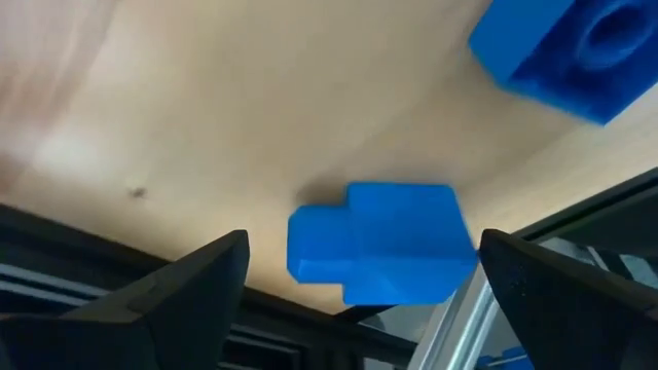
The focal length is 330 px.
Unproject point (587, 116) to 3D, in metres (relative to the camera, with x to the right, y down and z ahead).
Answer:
(0.058, -0.016, 0.074)

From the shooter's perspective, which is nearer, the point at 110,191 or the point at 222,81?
the point at 222,81

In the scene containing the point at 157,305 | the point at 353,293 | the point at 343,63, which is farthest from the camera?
the point at 353,293

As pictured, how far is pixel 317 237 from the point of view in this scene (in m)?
0.103

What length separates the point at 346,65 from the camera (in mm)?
82

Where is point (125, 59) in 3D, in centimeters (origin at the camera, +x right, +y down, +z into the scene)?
(-4.9, -3.1, 7.8)

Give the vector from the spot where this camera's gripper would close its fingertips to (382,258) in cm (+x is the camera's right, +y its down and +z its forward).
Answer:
(0.5, 0.1, -1.3)

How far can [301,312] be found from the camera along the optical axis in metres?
0.181

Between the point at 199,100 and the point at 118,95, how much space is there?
0.021 meters

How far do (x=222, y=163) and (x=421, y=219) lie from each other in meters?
0.065

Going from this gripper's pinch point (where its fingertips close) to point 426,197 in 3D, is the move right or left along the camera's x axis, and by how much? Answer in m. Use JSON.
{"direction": "right", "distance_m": 0.021}

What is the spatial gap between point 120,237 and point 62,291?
26mm

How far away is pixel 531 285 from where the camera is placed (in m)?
0.081

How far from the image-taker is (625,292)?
6.3 cm

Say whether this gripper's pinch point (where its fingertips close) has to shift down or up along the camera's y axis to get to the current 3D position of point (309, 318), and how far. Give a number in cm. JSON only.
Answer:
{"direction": "down", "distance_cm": 5.3}

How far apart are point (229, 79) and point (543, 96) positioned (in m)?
0.072

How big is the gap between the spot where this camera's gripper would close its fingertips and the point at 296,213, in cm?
2.4

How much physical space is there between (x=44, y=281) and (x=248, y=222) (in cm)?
7.2

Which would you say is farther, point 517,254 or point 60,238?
point 60,238

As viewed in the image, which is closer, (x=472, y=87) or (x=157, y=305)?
(x=157, y=305)

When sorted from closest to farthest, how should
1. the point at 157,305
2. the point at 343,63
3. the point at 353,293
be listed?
the point at 157,305 → the point at 343,63 → the point at 353,293

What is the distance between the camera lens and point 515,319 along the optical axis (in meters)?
0.087

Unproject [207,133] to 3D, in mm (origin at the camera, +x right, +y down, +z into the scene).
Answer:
(-36, -16, 96)

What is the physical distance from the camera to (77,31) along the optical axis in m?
0.073

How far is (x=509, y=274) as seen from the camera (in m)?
0.089

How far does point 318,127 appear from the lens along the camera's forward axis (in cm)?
9.6

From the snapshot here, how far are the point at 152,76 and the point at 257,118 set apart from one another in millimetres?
27
